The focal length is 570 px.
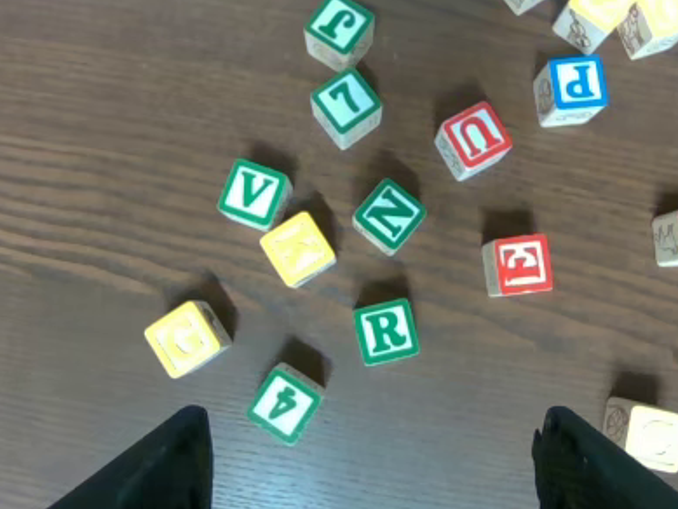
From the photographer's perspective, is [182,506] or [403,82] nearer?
[182,506]

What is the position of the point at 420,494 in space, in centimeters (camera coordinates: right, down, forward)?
(4.6, 13.4, 31.7)

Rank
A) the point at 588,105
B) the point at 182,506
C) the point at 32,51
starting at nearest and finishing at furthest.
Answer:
the point at 182,506 < the point at 588,105 < the point at 32,51

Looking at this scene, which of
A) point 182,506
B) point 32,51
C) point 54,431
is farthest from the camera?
point 32,51

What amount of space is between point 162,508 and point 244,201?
239 millimetres

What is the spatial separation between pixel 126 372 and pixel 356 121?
191mm

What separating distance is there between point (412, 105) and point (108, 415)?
0.251 metres

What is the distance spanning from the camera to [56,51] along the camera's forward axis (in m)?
0.350

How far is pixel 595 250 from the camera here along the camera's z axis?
327 millimetres

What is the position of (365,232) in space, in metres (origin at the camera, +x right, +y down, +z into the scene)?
(0.015, -0.012, 0.310)

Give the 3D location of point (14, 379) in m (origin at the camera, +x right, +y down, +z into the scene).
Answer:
(-0.183, 0.070, 0.330)

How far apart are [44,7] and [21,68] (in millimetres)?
41

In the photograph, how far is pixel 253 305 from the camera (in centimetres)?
33.0

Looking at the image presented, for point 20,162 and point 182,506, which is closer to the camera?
point 182,506

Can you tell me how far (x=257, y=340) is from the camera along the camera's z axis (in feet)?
1.076

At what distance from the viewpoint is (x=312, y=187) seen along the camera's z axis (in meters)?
0.336

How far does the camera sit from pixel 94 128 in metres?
0.344

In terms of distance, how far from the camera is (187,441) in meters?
0.086

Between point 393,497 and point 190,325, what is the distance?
14.7cm

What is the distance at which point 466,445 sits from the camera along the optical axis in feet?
1.045

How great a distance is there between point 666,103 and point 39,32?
0.389 m

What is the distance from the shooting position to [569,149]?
0.334 m
